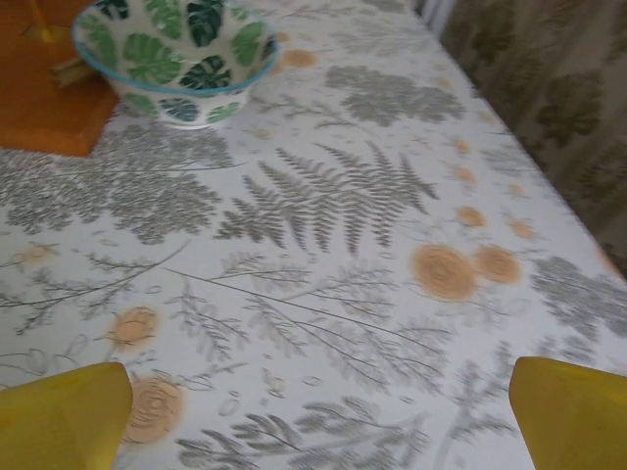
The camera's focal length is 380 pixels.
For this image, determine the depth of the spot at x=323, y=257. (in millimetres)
about 226 millimetres
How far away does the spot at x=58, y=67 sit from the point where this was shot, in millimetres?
about 232 millimetres
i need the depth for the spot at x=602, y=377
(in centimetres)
about 7.7 centimetres
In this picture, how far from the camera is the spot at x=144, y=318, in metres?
about 0.185 metres
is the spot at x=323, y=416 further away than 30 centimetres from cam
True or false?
false
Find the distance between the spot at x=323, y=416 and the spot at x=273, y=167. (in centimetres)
about 16.0 centimetres
